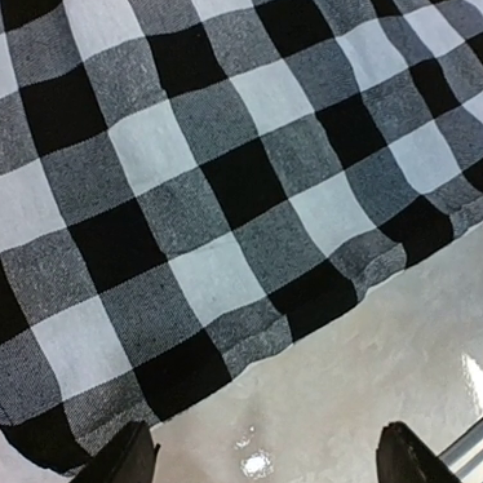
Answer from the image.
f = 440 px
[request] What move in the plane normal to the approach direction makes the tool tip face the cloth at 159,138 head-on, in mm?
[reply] left by 55mm, up by 32mm
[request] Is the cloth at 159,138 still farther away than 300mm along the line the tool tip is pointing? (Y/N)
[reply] N
